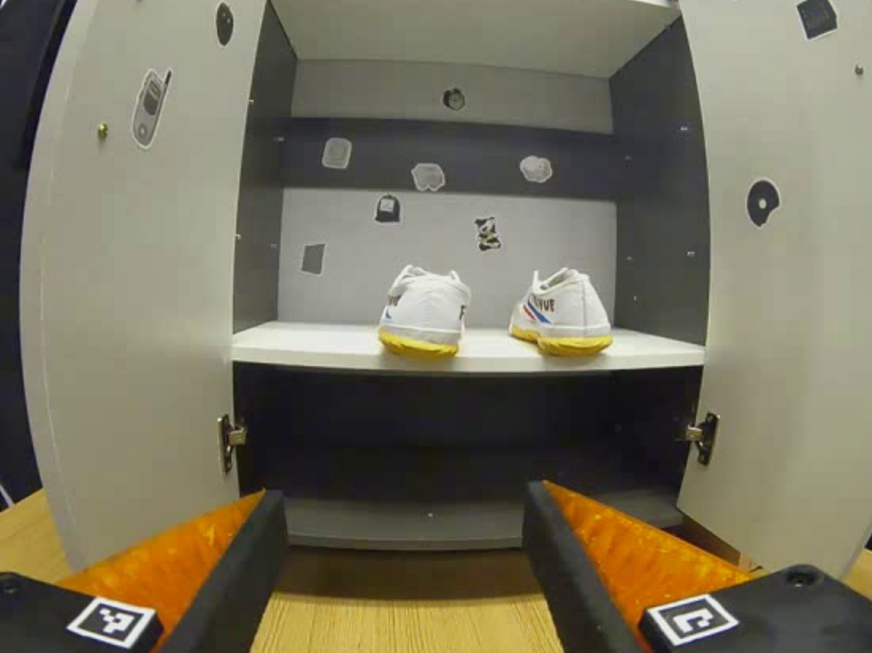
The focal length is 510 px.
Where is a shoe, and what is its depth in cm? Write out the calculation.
Pixel: (430, 298)
Endpoints: (386, 304), (462, 321)
Size in pixels = sqrt((462 - 386)^2 + (321 - 304)^2) = 78 px
Real size: about 6.6 cm
Depth = focal length * real size / size in pixels = 510 * 6.6 / 78 = 43.2 cm
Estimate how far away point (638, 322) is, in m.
0.641
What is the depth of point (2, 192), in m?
0.789
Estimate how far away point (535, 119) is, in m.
0.732
